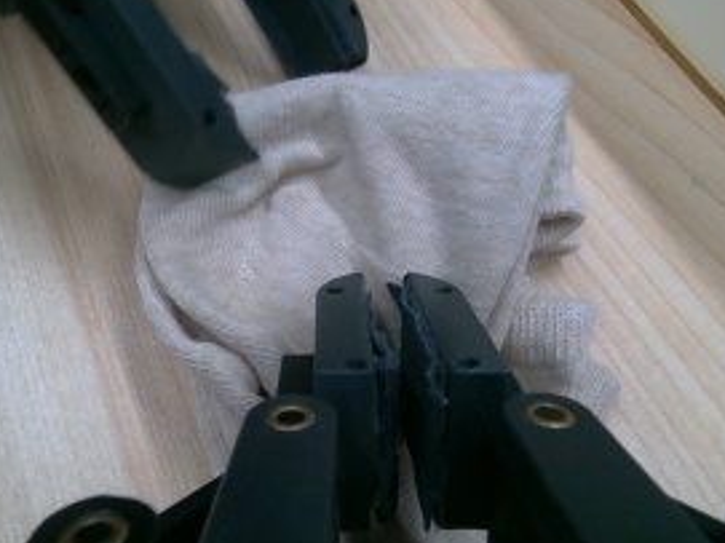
- Between the point at [148, 458] and the point at [383, 36], which is further from where the shot was taken?
- The point at [383, 36]
- How much is the distance from the point at [605, 276] to the point at [383, 36]?
- 3.5 in
- Give me the depth of the point at [605, 276].
- 5.4 in
- Is the point at [640, 60] or the point at [509, 391] the nearer one?
- The point at [509, 391]
